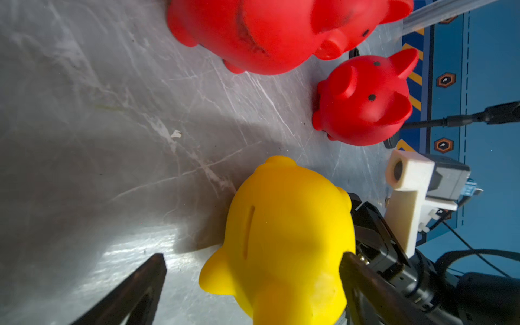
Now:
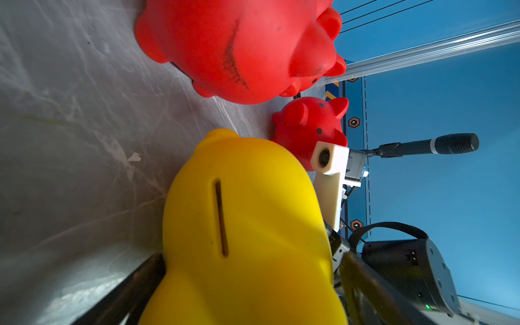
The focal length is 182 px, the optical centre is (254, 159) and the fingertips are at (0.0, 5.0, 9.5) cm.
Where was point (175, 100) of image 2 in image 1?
[208, 80]
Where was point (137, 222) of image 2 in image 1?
[182, 187]
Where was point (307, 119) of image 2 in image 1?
[356, 85]
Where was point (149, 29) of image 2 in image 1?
[177, 17]
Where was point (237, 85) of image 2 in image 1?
[257, 55]
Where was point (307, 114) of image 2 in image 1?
[356, 79]
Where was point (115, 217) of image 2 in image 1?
[165, 182]
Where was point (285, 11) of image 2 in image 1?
out of view
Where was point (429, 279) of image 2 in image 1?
out of view
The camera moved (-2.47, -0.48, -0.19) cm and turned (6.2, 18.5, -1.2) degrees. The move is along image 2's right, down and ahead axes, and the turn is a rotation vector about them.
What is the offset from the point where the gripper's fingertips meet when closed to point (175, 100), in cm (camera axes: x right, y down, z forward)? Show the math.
Match in image 1: (208, 80)
Lens distortion: small
With the camera's turn undone = (208, 80) rotated by (-6.2, -18.5, 1.2) degrees = (143, 91)
Shift in x = 143 − 175 = -32 px
Pixels from centre = 143 − 254 = -111 px
Depth = (focal length × move right − pixels from centre × move ahead) / shift = (182 × (-2.47) − (-111) × (-0.19)) / (-32) = (-449.54 − 21.09) / (-32) = -470.63 / (-32) = 14.7 cm
Right of the camera ≈ -6.3 cm
Down from the camera ≈ -4.5 cm
From the fingertips = (right, down, depth) − fingertips = (-6.3, -4.5, 14.7) − (0.0, 5.0, 9.5) = (-6.3, -9.5, 5.2) cm
If I closed now, would that point be between the fingertips? no
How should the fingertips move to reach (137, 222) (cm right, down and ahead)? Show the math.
Match in image 1: (182, 187)
Lens distortion: small
With the camera's turn undone = (182, 187) rotated by (-6.2, -18.5, 1.2) degrees = (96, 214)
Shift in x = 96 − 137 = -41 px
Pixels from centre = 96 − 254 = -158 px
Depth = (focal length × move right − pixels from centre × move ahead) / shift = (182 × (-2.47) − (-158) × (-0.19)) / (-41) = (-449.54 − 30.02) / (-41) = -479.56 / (-41) = 11.7 cm
Right of the camera ≈ -7.5 cm
Down from the camera ≈ 3.8 cm
From the fingertips = (right, down, depth) − fingertips = (-7.5, 3.8, 11.7) − (0.0, 5.0, 9.5) = (-7.5, -1.2, 2.2) cm
If I closed now, would that point be between the fingertips? no
